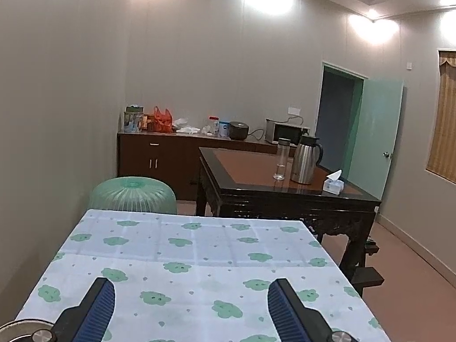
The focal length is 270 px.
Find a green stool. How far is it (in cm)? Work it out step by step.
Pixel: (126, 194)
Edges: (92, 191), (175, 196)
Size in the image = sqrt((175 - 92)**2 + (196 - 191)**2) = 83 px
Actual size ~ 51.1 cm
Depth = focal length * actual size / size in the image = 270 * 51.1 / 83 = 166.2 cm
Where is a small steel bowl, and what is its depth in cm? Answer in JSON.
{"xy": [10, 332], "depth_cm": 30.8}
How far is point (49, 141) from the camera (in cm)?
112.0
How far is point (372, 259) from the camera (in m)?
2.232
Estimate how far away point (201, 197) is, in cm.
215.0
